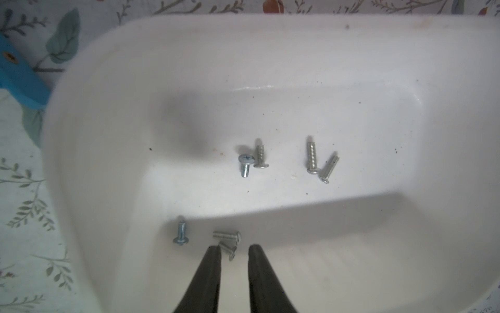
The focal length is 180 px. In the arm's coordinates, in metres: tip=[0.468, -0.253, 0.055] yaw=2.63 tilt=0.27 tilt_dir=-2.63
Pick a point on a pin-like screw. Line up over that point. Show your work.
Pin-like screw: at (325, 175)
Where the gripper would land: (231, 213)
Error right in the picture ~ 0.074 m
Error up in the picture ~ 0.025 m
Picture right, in the arm's axes = (cos(yaw), sin(yaw)) = (cos(2.63), sin(2.63)) = (-0.872, 0.490)
Picture up, in the arm's axes = (-sin(yaw), cos(yaw)) = (-0.490, -0.872)
Move = error right * picture right + error up * picture up = 0.074 * (-0.872, 0.490) + 0.025 * (-0.490, -0.872) = (-0.077, 0.014) m
Target = tip + move = (0.468, -0.253) + (-0.077, 0.014) = (0.391, -0.239) m
Distance to move = sqrt((-0.077)**2 + 0.014**2) = 0.078 m
Lined up to begin with (within 0.02 m)? 0.078 >= 0.02, so no
